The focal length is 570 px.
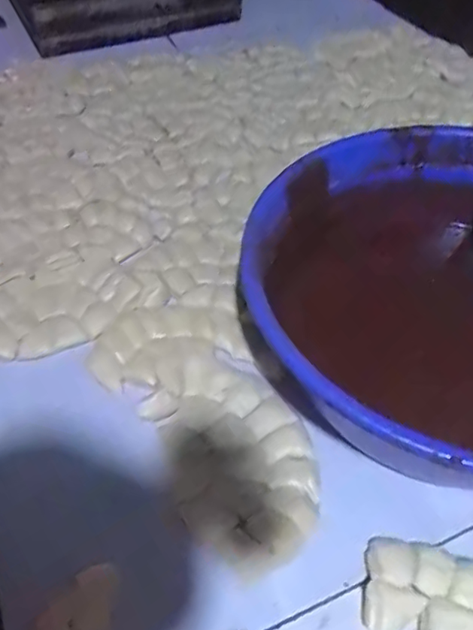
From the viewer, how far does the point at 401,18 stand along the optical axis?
46.09 inches

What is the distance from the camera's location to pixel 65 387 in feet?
1.96

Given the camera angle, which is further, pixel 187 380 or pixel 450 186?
pixel 450 186

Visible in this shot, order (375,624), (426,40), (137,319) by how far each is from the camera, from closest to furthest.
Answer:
(375,624)
(137,319)
(426,40)

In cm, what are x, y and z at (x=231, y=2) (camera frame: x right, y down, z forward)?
(-1.1, -66.2, 118.2)

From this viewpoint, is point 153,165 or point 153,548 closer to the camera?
point 153,548

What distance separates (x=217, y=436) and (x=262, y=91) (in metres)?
0.67

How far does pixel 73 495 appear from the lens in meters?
0.51

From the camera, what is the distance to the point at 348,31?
1134 mm

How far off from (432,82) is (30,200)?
0.71 m

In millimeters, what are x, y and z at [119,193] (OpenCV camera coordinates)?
(-168, -174, 801)

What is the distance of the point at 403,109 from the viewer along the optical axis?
96.1 cm

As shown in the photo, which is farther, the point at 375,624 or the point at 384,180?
the point at 384,180

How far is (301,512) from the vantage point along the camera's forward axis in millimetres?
517

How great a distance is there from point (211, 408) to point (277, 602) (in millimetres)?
184

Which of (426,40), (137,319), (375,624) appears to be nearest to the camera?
(375,624)

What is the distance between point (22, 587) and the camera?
1.487 ft

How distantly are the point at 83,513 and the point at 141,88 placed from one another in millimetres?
772

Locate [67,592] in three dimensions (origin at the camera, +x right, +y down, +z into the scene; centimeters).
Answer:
(-13.7, 22.4, 46.2)

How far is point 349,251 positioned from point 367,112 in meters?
0.37

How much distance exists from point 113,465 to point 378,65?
2.728 ft

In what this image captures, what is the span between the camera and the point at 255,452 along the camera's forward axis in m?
0.55

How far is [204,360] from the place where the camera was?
0.62m
